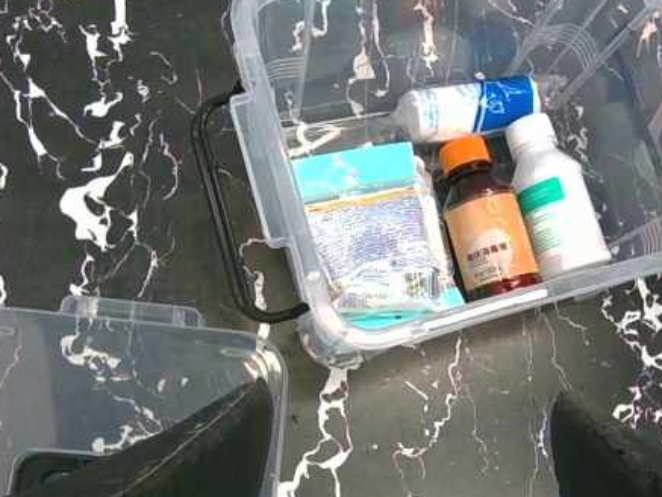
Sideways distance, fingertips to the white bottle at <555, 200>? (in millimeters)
right 82 mm
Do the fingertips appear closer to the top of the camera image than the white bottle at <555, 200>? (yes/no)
no
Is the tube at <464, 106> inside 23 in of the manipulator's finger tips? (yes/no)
yes
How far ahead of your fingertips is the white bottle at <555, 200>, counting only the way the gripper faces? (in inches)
approximately 7.8 in
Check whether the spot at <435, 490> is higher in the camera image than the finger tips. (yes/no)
no
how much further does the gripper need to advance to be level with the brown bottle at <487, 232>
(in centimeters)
approximately 17.4 cm
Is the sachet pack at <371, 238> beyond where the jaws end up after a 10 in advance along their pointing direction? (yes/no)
no
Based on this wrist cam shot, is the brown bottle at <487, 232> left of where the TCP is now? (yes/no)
no
